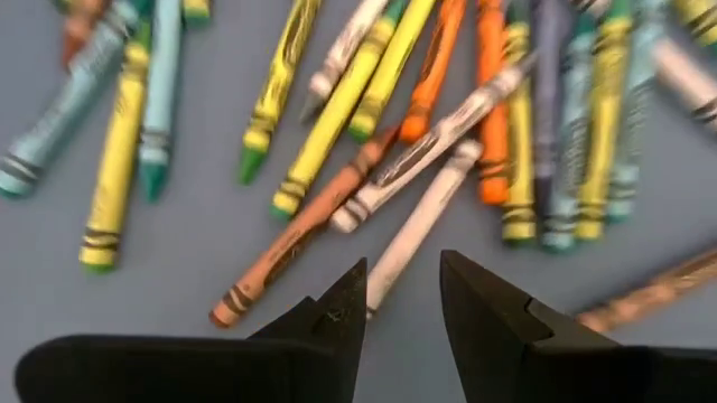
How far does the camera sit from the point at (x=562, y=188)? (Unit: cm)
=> 12.4 cm
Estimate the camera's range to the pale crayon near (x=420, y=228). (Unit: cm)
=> 12.3 cm
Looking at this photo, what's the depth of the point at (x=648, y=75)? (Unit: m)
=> 0.123 m
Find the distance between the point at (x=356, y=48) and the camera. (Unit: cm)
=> 13.2 cm
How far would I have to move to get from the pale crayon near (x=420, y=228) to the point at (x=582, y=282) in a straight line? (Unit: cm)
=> 6.0 cm
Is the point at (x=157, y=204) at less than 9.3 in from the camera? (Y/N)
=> Y
